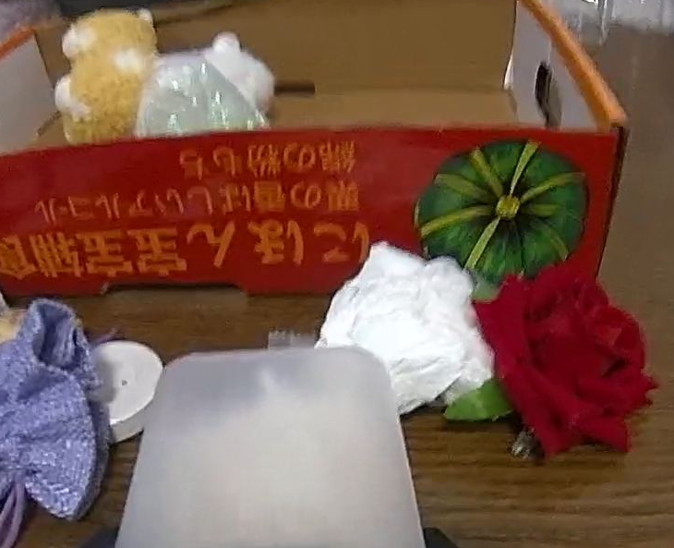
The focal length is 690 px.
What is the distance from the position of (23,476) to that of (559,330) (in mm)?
158

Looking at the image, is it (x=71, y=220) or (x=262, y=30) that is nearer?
(x=71, y=220)

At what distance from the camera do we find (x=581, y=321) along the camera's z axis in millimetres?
190

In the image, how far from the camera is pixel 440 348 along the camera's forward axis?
19.0 cm

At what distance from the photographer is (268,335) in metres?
0.244

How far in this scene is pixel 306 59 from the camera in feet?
1.393

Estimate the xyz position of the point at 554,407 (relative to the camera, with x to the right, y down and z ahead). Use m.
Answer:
(0.060, 0.035, 0.179)

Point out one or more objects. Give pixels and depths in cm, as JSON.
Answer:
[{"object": "red rose", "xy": [565, 360], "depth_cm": 18.6}, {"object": "frosted white plastic box", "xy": [270, 471], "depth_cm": 12.4}]

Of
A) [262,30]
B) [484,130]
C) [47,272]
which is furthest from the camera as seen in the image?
[262,30]

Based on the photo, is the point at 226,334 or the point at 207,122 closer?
the point at 226,334

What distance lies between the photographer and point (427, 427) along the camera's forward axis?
204mm

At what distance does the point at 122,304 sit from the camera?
0.869ft

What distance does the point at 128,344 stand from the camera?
229mm

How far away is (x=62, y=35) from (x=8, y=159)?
0.242 meters

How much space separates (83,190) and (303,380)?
132 millimetres

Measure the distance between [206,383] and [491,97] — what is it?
1.073 ft

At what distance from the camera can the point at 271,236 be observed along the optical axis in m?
0.243

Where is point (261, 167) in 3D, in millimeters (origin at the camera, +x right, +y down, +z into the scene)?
(-24, -35, 225)
